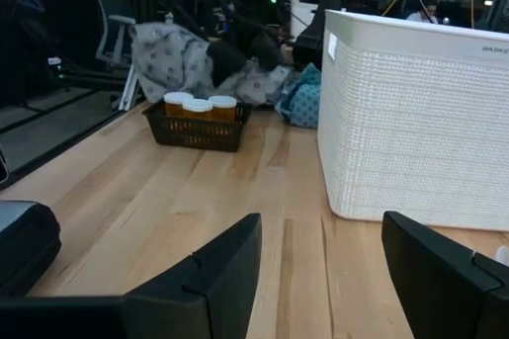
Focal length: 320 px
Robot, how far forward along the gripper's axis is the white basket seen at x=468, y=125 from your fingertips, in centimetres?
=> 22.3 centimetres.
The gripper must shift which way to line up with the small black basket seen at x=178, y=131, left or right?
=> Left.
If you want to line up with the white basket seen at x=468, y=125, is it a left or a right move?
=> Right.
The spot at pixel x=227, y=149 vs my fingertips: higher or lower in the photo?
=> Higher.
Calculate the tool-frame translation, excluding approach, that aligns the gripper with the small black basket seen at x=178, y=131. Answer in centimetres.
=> 19.2 centimetres to the left and 5.0 centimetres down.
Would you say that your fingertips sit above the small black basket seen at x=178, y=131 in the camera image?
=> No.
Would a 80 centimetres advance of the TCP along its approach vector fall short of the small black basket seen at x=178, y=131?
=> No.
